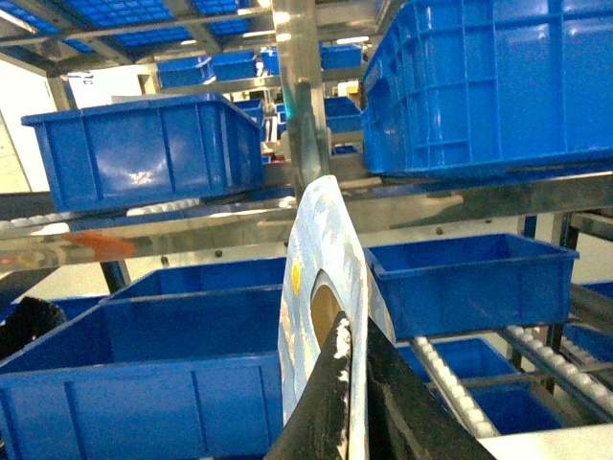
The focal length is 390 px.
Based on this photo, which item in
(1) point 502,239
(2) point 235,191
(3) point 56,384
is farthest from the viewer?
(1) point 502,239

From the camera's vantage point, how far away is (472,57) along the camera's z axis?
0.358 metres

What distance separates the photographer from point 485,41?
0.355 meters

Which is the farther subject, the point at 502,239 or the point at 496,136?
the point at 502,239

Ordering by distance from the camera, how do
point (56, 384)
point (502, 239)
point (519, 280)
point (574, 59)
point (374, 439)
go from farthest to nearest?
point (502, 239) > point (519, 280) > point (56, 384) > point (574, 59) > point (374, 439)

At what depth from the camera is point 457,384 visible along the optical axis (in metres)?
0.712

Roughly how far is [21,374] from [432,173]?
629 mm

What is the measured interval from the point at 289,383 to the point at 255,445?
49.9cm

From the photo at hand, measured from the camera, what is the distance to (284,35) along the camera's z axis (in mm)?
339

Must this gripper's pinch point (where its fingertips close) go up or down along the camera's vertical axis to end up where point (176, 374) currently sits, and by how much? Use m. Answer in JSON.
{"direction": "down", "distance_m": 0.179}

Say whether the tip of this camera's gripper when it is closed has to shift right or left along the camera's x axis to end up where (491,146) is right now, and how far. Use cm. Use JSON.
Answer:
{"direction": "right", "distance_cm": 16.2}

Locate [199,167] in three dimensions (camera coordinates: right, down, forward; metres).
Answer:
(-0.207, -0.122, 0.685)

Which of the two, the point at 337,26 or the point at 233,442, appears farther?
the point at 337,26

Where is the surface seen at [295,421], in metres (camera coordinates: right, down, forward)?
(-0.003, 0.031, 0.064)

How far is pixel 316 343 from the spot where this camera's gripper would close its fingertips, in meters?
0.037

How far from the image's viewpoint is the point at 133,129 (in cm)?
66.3

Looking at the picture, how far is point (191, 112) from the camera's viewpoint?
66.0 centimetres

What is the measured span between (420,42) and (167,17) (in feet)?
2.370

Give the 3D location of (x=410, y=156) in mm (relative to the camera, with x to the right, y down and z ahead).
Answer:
(104, -87, 427)

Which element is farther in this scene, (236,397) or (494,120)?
(236,397)

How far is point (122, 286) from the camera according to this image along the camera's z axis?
1232mm

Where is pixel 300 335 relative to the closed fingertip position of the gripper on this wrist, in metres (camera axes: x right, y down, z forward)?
(-0.015, 0.017, 0.053)

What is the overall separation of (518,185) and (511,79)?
0.102 m

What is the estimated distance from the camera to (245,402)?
57.1cm

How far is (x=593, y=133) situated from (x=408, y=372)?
409 millimetres

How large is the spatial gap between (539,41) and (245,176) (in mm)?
620

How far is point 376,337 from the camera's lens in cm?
8.2
